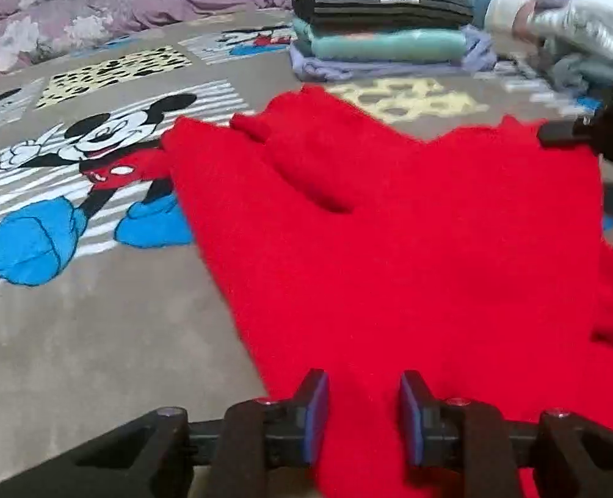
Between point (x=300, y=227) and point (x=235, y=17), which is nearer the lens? Point (x=300, y=227).
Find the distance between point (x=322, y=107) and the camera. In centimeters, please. It's about 35.7 centimetres away.
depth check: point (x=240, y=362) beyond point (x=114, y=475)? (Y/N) Y
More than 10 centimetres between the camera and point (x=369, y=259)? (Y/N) Y
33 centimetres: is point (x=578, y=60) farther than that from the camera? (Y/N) Y
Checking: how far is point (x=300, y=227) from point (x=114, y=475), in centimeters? Straight line: 18.0 centimetres.
